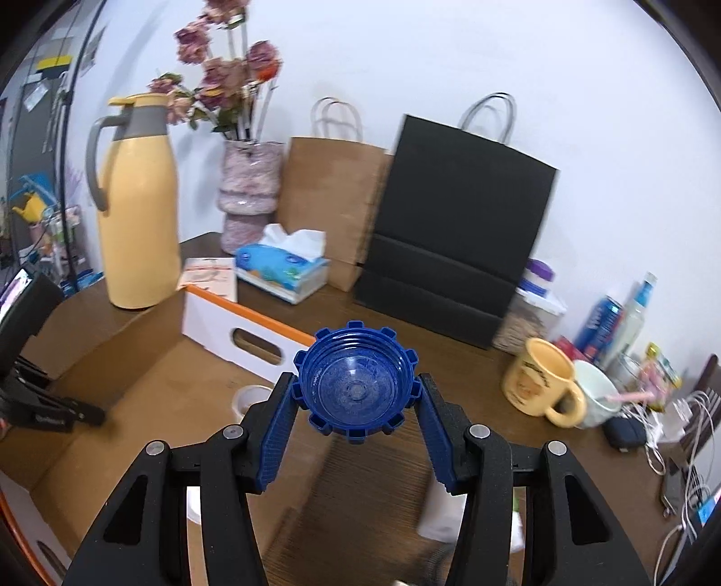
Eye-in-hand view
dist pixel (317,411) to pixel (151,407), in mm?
229 millimetres
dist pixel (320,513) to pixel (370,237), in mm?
372 millimetres
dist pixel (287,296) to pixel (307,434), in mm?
232 millimetres
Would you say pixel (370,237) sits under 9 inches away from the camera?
no
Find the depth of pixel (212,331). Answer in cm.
28.3 centimetres
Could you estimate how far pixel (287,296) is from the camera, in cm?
41.8 centimetres
